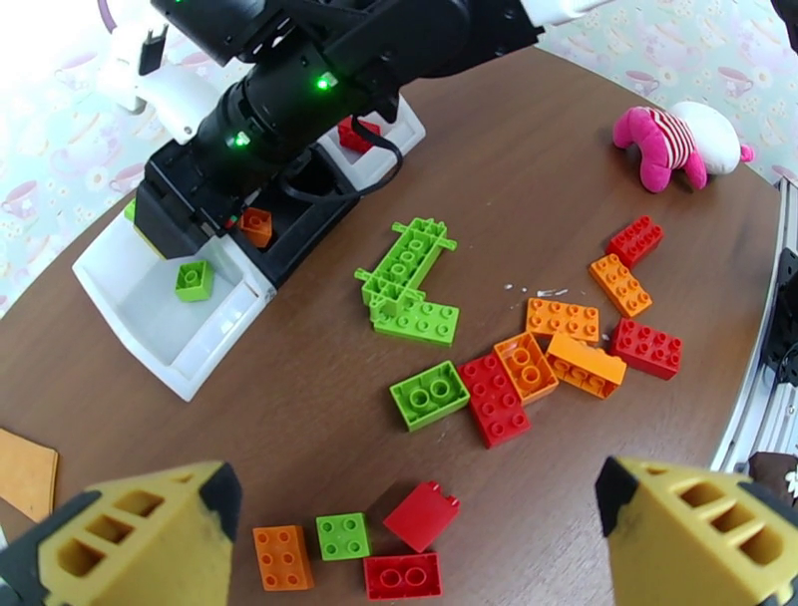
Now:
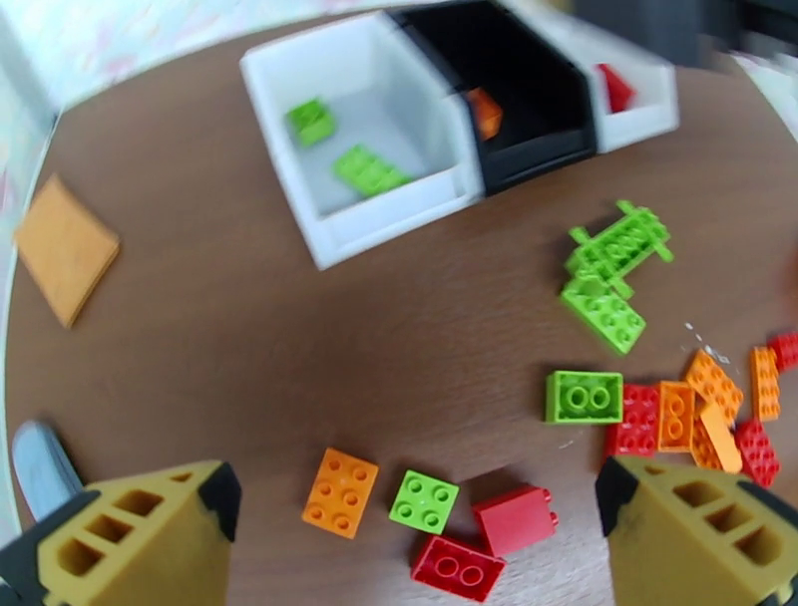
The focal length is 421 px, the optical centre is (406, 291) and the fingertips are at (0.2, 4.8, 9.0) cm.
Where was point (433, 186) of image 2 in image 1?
[236, 300]
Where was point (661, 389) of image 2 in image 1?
[497, 351]
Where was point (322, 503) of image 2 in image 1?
[270, 570]
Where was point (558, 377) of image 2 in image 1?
[393, 391]
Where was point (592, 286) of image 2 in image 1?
[390, 307]
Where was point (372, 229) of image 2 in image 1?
[207, 355]
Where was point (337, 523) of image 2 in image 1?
[288, 581]
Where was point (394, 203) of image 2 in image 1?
[213, 328]
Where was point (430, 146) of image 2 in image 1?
[225, 270]
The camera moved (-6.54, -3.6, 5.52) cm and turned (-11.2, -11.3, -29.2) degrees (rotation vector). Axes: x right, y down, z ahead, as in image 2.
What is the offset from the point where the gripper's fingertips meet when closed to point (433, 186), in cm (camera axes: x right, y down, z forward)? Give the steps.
Match in image 1: (236, 300)
Lens distortion: too large to triangulate
Depth ≈ 26.7 cm
Right of the camera = (x − centre x) × depth ÷ focal length = (433 − 406) × 26.7 ÷ 421 = 1.7 cm
Down from the camera = (y − centre y) × depth ÷ focal length = (186 − 291) × 26.7 ÷ 421 = -6.7 cm
From the fingertips = (right, down, depth) − fingertips = (1.7, -6.7, 26.7) − (0.2, 4.8, 9.0) = (1.5, -11.5, 17.7) cm
Between the fingers? no
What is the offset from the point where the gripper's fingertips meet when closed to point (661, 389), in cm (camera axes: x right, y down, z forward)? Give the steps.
Match in image 1: (497, 351)
Lens distortion: too large to triangulate
Depth ≈ 23.8 cm
Right of the camera ≈ 17.4 cm
Down from the camera ≈ 6.7 cm
From the fingertips = (right, down, depth) − fingertips = (17.4, 6.7, 23.8) − (0.2, 4.8, 9.0) = (17.2, 1.9, 14.8) cm
Between the fingers? no
